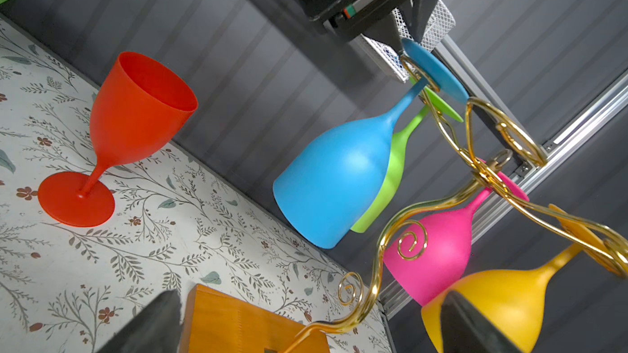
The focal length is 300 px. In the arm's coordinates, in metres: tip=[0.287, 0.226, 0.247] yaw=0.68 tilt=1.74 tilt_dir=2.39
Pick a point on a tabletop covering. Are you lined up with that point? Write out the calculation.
Tabletop covering: pixel (17, 291)
Where the gripper would land if it went straight down: below the picture
Offset right in the picture ≈ -0.111 m
Offset up in the picture ≈ 0.132 m
Picture right, in the arm's axes = (cos(yaw), sin(yaw)) = (cos(0.68), sin(0.68)) = (0.778, 0.629)
Picture up, in the arm's axes = (-sin(yaw), cos(yaw)) = (-0.629, 0.778)
Move = offset right · picture right + offset up · picture up = -0.111 · (0.778, 0.629) + 0.132 · (-0.629, 0.778) = (-0.169, 0.033) m
Goal = tip + move = (0.287, 0.226) + (-0.169, 0.033) = (0.118, 0.259) m
Distance to move = √((-0.169)² + 0.033²) = 0.172 m
Lined up (within 0.02 m)? 0.172 ≥ 0.02, so no
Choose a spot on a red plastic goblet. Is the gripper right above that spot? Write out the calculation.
Red plastic goblet: pixel (146, 102)
Where the gripper would land if it went straight down: below the picture
Offset right in the picture ≈ -0.131 m
Offset up in the picture ≈ 0.195 m
Picture right, in the arm's axes = (cos(yaw), sin(yaw)) = (cos(0.68), sin(0.68)) = (0.778, 0.629)
Picture up, in the arm's axes = (-sin(yaw), cos(yaw)) = (-0.629, 0.778)
Move = offset right · picture right + offset up · picture up = -0.131 · (0.778, 0.629) + 0.195 · (-0.629, 0.778) = (-0.225, 0.069) m
Goal = tip + move = (0.287, 0.226) + (-0.225, 0.069) = (0.062, 0.295) m
Distance to move = √((-0.225)² + 0.069²) = 0.235 m
Lined up (within 0.02 m)? 0.235 ≥ 0.02, so no
